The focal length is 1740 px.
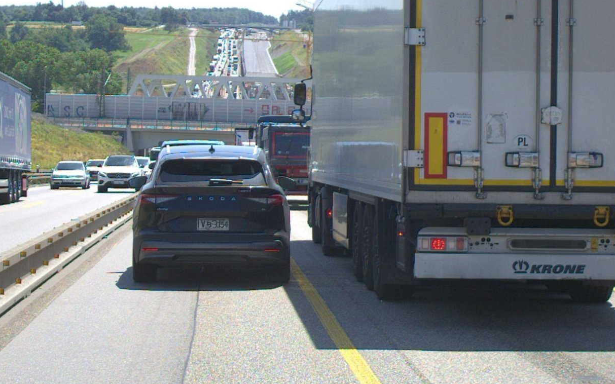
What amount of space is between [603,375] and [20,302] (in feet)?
20.3

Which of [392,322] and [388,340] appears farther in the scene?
[392,322]

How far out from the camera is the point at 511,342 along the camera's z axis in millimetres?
14134

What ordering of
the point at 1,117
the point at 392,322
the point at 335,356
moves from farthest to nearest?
the point at 1,117 → the point at 392,322 → the point at 335,356

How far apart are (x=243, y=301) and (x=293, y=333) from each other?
9.78ft

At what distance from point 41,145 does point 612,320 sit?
142ft

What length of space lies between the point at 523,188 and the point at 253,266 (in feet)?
17.3

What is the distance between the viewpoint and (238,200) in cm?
1887

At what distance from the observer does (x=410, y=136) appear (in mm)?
15499

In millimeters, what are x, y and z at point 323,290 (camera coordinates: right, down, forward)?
(179, 1068, 19055)

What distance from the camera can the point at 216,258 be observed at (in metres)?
18.9

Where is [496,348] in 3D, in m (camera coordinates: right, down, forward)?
(1.50, 1.24, 13.89)

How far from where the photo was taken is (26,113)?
5400 cm

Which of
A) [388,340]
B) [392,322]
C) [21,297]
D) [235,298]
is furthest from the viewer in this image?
[235,298]

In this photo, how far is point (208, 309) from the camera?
657 inches

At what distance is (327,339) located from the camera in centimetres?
1406

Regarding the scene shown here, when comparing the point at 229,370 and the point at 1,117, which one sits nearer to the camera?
the point at 229,370

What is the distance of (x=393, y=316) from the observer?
52.8ft

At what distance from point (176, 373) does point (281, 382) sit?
0.85 metres

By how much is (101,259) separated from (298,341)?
10.4 metres

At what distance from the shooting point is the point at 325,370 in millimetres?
12107

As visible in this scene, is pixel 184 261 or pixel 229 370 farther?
pixel 184 261

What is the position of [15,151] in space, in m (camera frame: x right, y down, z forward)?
(-8.58, -1.19, 50.90)
